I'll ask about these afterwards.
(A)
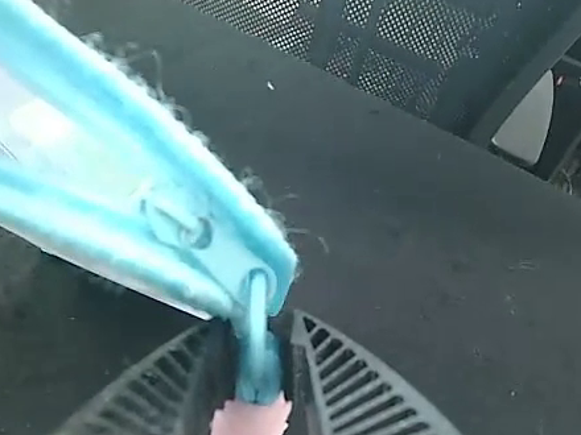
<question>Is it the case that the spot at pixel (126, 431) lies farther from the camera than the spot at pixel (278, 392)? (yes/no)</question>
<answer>no</answer>
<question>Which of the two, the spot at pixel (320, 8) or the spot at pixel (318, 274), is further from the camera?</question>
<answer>the spot at pixel (320, 8)</answer>
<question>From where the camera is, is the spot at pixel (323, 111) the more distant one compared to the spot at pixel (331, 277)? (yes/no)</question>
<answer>yes</answer>
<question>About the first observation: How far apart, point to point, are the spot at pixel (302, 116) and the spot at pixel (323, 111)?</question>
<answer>1.8 cm</answer>
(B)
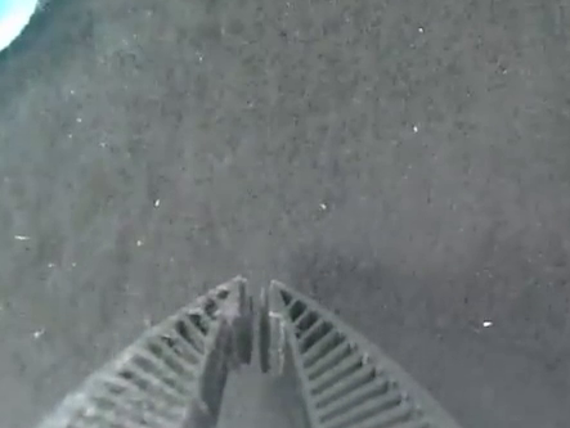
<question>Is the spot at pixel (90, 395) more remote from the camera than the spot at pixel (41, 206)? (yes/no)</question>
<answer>no</answer>
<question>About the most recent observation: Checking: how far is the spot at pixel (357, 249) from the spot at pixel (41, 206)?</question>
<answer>9.0 cm</answer>
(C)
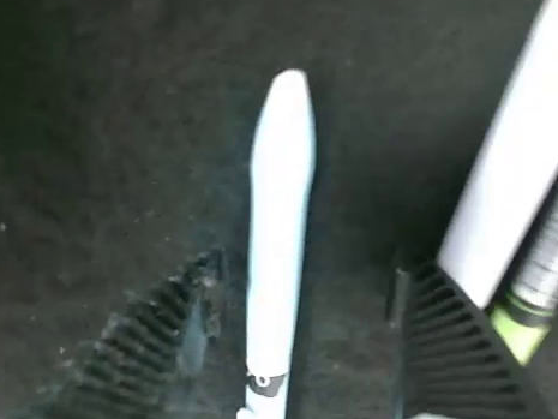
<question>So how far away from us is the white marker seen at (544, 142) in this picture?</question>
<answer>11.1 cm</answer>
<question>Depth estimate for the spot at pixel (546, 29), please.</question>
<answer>10.2 cm</answer>
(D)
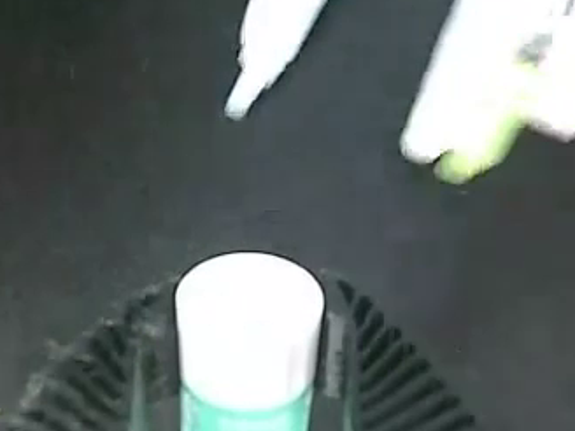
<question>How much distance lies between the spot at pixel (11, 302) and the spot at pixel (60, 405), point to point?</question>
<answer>11.6 cm</answer>
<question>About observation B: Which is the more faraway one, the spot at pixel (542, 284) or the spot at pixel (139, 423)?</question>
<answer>the spot at pixel (542, 284)</answer>
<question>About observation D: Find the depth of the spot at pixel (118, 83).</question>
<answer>18.4 cm</answer>
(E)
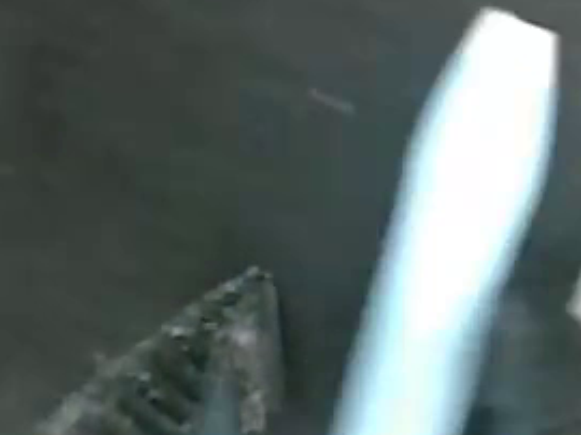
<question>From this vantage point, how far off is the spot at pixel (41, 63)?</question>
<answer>12.7 cm</answer>
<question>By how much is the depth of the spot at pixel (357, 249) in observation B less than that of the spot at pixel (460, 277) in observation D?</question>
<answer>4.0 cm</answer>
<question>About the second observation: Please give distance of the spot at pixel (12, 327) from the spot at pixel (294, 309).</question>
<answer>8.8 cm</answer>
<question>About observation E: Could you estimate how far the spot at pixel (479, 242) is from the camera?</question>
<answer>12.4 cm</answer>
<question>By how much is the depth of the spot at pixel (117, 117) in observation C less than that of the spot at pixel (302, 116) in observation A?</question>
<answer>29.9 cm</answer>
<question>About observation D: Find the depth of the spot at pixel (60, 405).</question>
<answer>10.3 cm</answer>
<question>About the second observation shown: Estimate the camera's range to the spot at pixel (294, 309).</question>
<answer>12.3 cm</answer>
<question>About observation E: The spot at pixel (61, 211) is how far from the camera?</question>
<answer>13.3 cm</answer>
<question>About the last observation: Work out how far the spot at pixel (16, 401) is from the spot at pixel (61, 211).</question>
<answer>2.9 cm</answer>
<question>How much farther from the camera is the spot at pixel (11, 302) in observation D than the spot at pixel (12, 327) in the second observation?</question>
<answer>4.6 cm</answer>
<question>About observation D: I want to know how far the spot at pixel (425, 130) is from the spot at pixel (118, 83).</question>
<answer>7.2 cm</answer>
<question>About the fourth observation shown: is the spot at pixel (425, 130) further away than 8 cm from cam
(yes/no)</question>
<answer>yes</answer>
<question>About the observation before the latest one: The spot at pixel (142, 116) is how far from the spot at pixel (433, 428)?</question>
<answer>11.4 cm</answer>
